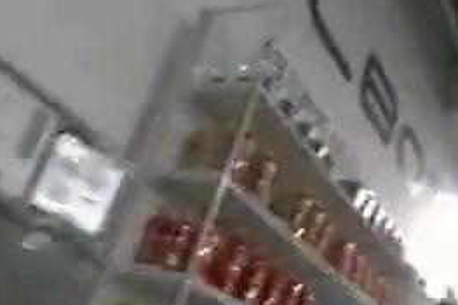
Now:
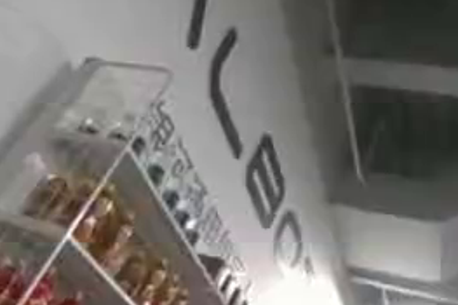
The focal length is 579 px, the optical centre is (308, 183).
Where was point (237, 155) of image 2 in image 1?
[348, 78]
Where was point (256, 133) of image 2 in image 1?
[362, 51]
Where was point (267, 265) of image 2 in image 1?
[393, 182]
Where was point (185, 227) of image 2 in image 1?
[319, 155]
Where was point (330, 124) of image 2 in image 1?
[431, 29]
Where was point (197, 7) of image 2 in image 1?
out of view
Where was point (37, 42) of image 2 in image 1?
[155, 5]
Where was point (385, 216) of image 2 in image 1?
out of view
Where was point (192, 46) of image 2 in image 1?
out of view
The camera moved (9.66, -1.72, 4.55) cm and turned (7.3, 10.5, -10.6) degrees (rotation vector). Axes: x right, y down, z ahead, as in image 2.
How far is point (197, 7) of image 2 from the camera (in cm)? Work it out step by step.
Match in image 1: out of view, so can't triangulate
Depth by eye ≈ 258.2 cm
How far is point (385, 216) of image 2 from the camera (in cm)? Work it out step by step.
Match in image 1: out of view, so can't triangulate
Depth by eye ≈ 492.5 cm
